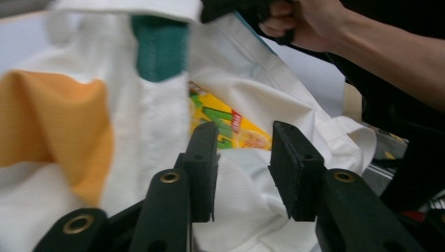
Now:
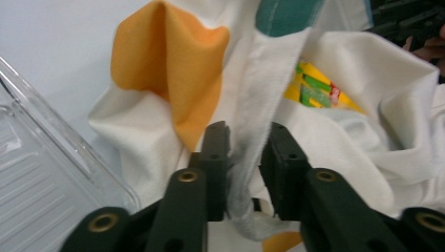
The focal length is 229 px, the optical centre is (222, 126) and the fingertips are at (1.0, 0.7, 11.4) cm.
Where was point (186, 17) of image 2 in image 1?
[51, 79]
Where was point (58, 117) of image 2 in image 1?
out of view
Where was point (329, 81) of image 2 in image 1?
[229, 108]
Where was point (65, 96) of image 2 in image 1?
out of view
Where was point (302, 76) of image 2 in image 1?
[202, 109]
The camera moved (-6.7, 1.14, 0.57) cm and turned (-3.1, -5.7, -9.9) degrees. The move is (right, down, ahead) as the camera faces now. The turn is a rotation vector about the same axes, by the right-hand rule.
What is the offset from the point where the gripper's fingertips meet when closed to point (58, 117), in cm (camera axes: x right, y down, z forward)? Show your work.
Same point in image 1: out of view, so can't triangulate
Depth ≈ 18.4 cm
Right of the camera ≈ -13.4 cm
Down from the camera ≈ -0.7 cm
From the fingertips = (right, down, depth) − fingertips = (-13.4, -0.7, 18.4) − (1.0, 0.7, 11.4) = (-14.4, -1.4, 7.0) cm
Between the fingers? no
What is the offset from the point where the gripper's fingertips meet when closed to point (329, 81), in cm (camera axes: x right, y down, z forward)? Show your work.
Same point in image 1: (229, 108)
Lens distortion: small
With the camera's turn undone = (229, 108) rotated by (3.1, 5.7, 9.9) degrees = (256, 99)
Parallax in x = 256 − 329 = -73 px
Pixels from centre = 256 − 222 = 34 px
Depth = (focal length × move right − pixels from centre × move ahead) / parallax = (229 × (-6.7) − 34 × 0.57) / (-73) = (-1534.3 − 19.38) / (-73) = -1553.68 / (-73) = 21.3 cm
Right of the camera = (x − centre x) × depth / focal length = (329 − 222) × 21.3 / 229 = 10.0 cm
Down from the camera = (y − centre y) × depth / focal length = (81 − 126) × 21.3 / 229 = -4.2 cm
From the fingertips = (right, down, depth) − fingertips = (10.0, -4.2, 21.3) − (1.0, 0.7, 11.4) = (9.0, -4.9, 9.9) cm
Between the fingers? no
